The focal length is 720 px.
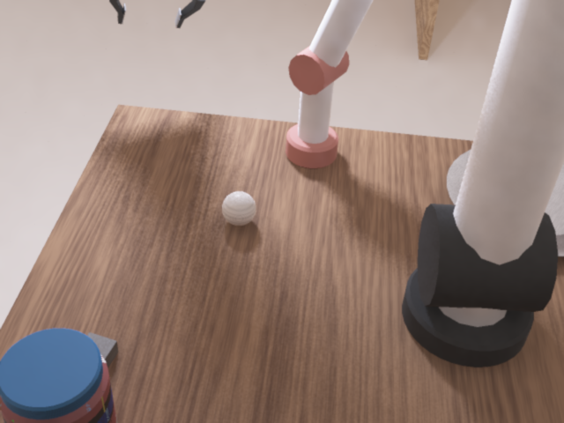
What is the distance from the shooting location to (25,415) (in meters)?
0.535

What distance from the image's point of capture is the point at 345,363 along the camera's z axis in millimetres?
760

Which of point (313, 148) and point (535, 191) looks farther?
point (313, 148)

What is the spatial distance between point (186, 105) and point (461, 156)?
189.7 cm

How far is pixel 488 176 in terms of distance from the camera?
2.117 ft

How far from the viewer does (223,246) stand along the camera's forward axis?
88.5cm

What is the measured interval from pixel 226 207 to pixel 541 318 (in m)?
0.389

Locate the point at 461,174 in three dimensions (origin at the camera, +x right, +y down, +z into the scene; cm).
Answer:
(24.6, -5.0, 99.6)

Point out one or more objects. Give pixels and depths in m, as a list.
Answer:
- ball (239, 208): 0.886 m

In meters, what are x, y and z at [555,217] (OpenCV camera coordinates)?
(0.359, 0.008, 0.951)

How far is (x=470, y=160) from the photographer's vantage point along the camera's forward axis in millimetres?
671

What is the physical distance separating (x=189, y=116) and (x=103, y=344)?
45.3 cm

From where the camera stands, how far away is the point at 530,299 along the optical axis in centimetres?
71.4

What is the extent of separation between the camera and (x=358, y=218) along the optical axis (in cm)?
93.6

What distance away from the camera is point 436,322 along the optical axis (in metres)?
0.763

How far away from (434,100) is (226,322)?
2.283 meters

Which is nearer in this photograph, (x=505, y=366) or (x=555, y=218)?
(x=505, y=366)

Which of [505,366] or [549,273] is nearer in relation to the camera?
[549,273]
